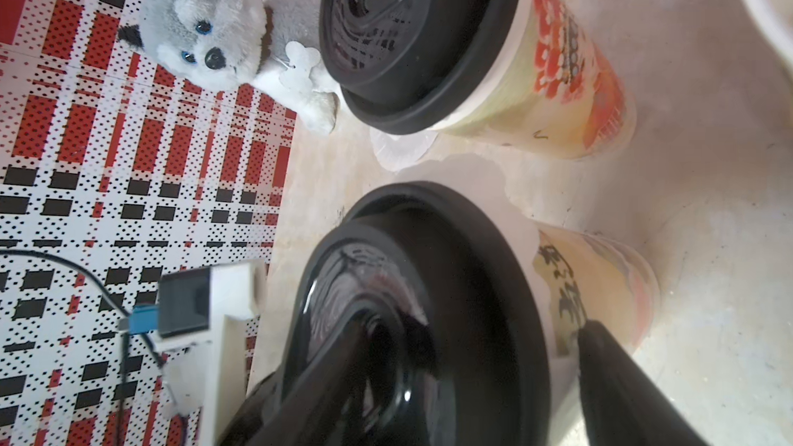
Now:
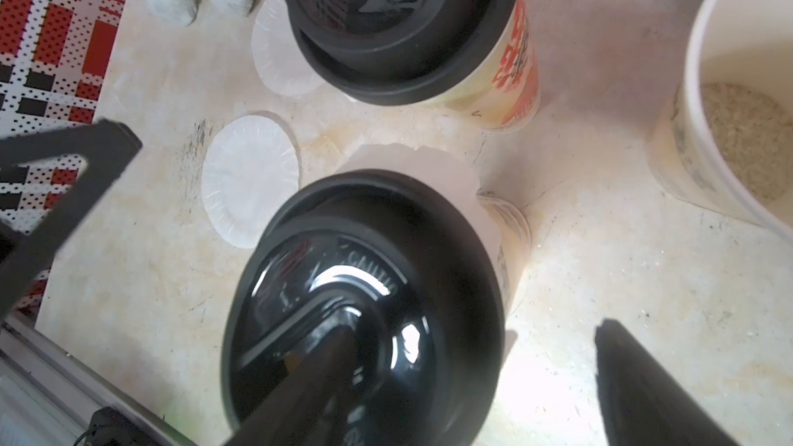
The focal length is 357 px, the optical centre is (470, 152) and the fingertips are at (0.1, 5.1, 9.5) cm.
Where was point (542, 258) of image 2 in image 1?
[679, 308]
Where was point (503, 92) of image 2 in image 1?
[561, 104]
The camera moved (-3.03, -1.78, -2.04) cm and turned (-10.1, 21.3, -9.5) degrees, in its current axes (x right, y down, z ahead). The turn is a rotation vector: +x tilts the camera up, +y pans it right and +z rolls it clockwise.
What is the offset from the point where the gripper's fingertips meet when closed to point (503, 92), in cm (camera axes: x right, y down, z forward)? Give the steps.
Same point in image 1: (561, 104)
Lens distortion: small
Corrected for the turn = (561, 104) rotated by (10.1, -21.3, 9.5) degrees = (439, 45)
Disparity in x = 439 - 503 = -64 px
Pixels from centre = 439 - 470 = -31 px
Depth = (focal length * move right - pixels from centre * move ahead) / disparity = (357 * (-3.03) - (-31) * (-2.04)) / (-64) = (-1081.71 - 63.24) / (-64) = -1144.95 / (-64) = 17.9 cm
Right of the camera: about 1.6 cm
Down from the camera: about -2.7 cm
Offset = (right, down, depth) - fingertips = (1.6, -2.7, 17.9) - (0.1, 5.1, 9.5) = (1.5, -7.8, 8.4) cm
If I closed now, would that point be between the fingertips? no
